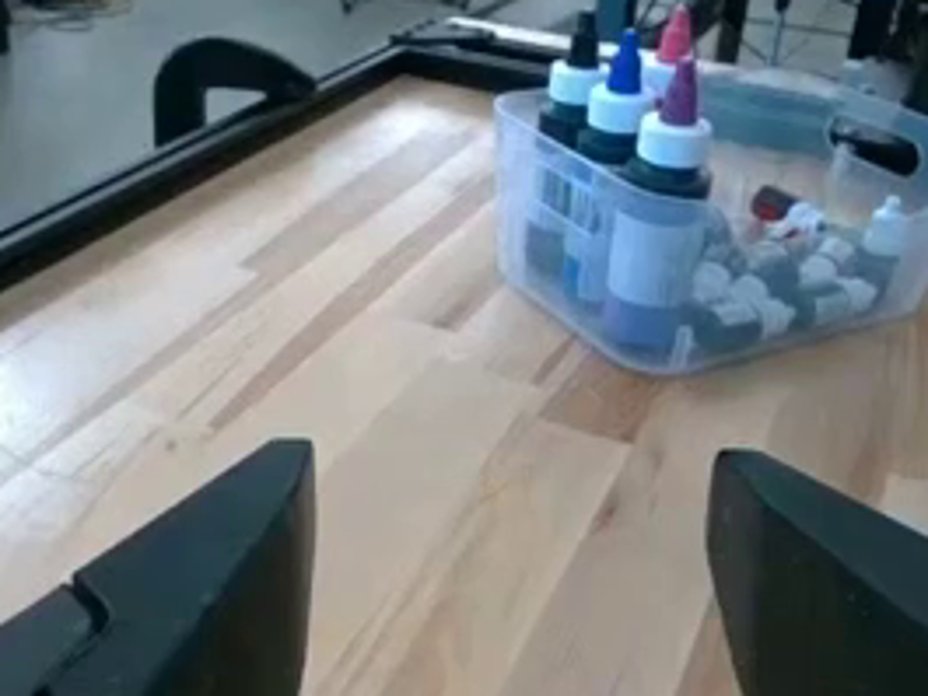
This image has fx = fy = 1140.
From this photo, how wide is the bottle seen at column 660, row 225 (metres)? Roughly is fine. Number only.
0.03
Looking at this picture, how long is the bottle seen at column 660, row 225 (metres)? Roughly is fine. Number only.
0.12
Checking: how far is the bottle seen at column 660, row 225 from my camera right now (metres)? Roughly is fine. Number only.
0.44
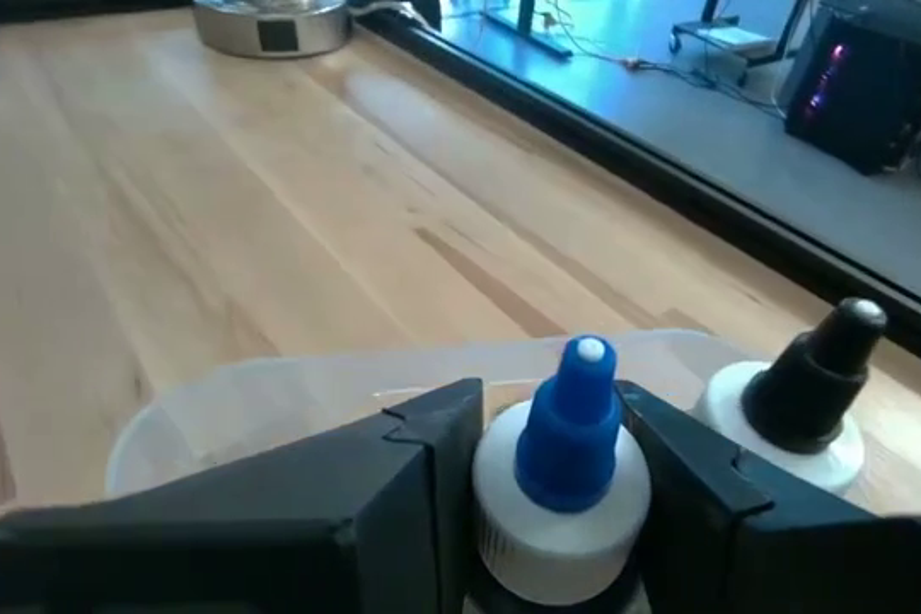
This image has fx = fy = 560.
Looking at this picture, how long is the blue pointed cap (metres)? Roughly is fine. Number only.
0.02
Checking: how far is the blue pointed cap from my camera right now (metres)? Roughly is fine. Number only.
0.07
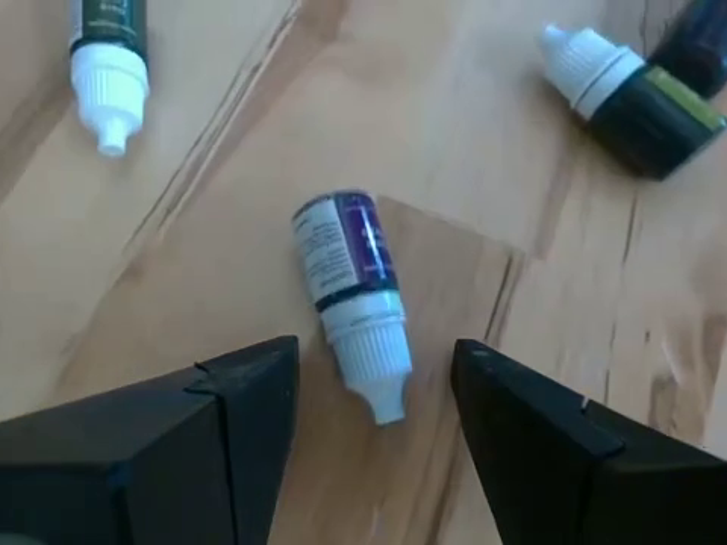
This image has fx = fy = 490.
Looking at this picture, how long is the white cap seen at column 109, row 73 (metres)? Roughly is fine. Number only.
0.03
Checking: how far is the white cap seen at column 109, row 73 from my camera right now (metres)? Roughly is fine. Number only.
0.12
